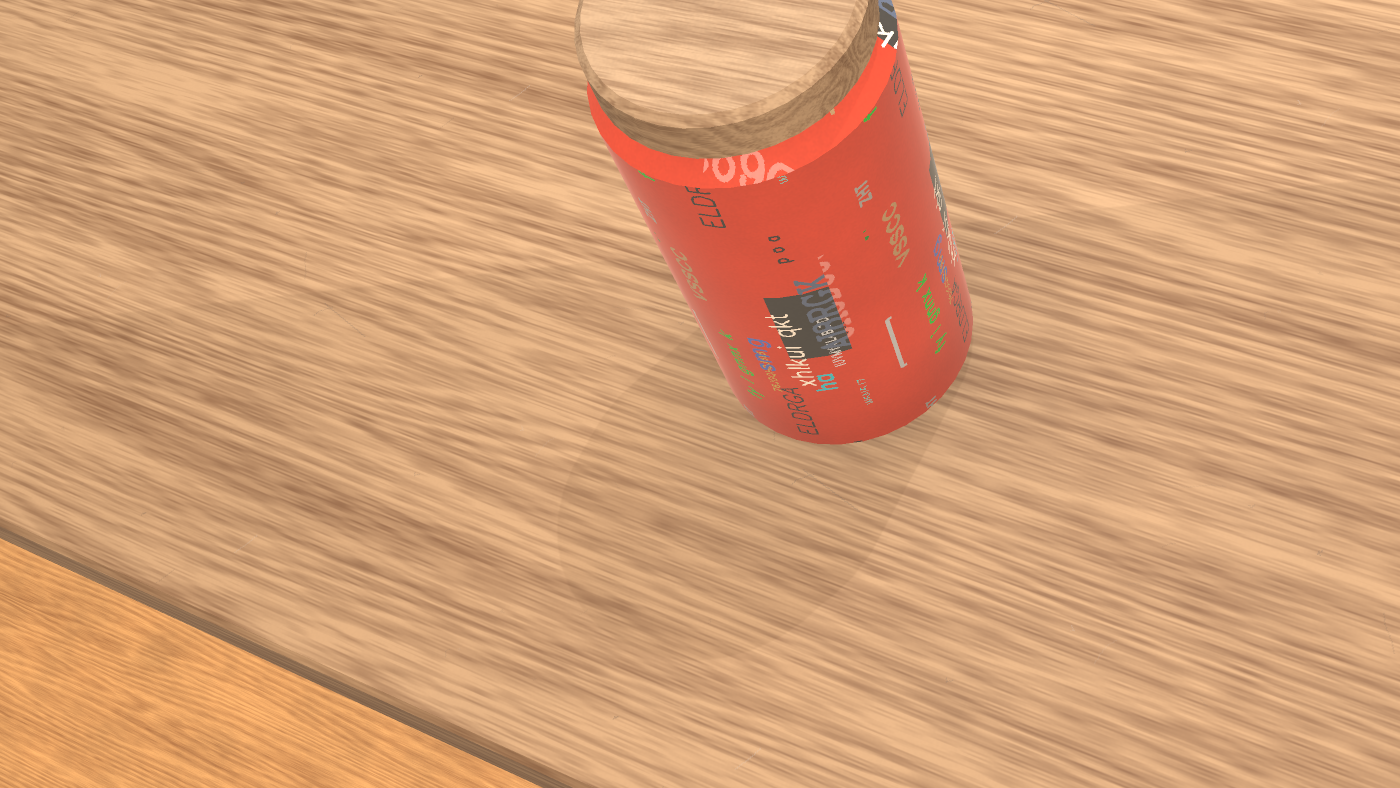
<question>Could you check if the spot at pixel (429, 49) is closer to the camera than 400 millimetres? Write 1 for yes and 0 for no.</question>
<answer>0</answer>
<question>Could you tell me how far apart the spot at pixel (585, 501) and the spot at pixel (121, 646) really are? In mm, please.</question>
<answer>roughly 1027 millimetres</answer>
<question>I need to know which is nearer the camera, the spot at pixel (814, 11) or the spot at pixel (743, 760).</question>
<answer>Going with the spot at pixel (814, 11).</answer>
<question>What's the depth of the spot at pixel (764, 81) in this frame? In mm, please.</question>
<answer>That's 386 millimetres.</answer>
